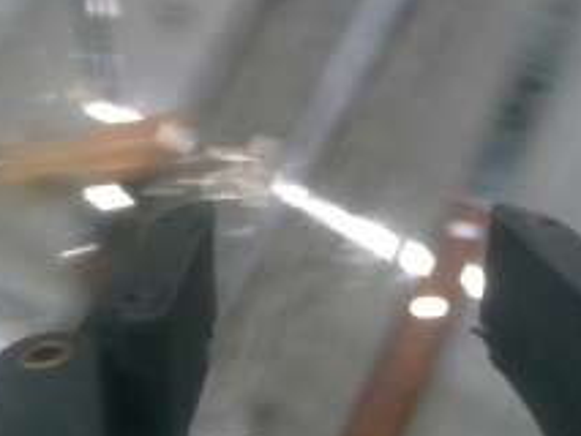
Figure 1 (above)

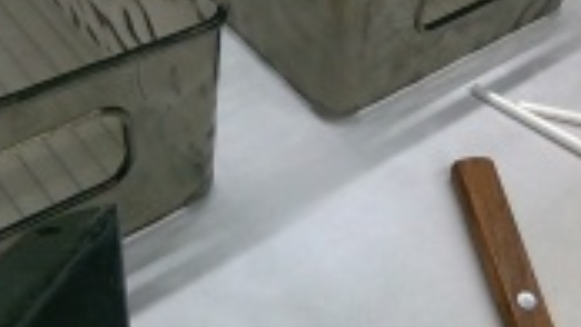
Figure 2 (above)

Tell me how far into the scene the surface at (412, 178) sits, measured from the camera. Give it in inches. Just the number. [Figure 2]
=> 10.5
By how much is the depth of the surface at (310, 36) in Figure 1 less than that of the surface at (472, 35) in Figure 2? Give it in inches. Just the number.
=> 2.7
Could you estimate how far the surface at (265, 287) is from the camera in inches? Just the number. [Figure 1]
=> 8.2
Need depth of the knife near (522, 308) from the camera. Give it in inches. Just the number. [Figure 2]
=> 8.7
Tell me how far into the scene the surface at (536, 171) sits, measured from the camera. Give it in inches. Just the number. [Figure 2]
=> 10.8
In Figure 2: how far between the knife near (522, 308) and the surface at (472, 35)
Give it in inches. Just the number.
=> 5.0
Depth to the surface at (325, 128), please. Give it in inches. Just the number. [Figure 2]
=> 11.0
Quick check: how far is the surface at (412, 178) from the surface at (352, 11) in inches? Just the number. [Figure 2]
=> 2.6
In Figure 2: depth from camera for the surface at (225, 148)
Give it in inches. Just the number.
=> 10.5
